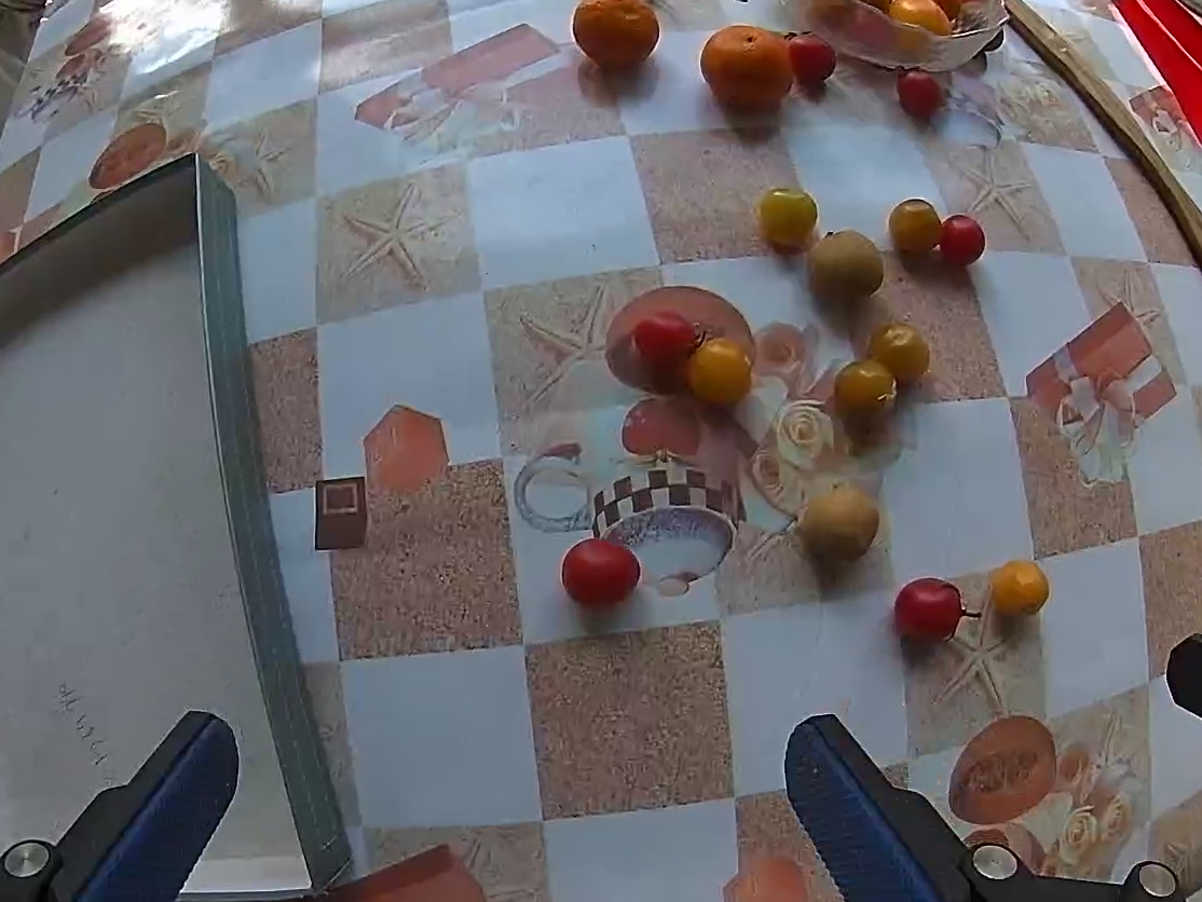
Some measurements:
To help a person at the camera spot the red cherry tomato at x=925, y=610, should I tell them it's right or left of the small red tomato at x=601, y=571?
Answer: Right.
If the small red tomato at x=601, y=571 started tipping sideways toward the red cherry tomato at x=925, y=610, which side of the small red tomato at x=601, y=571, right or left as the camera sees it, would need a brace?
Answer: Right.
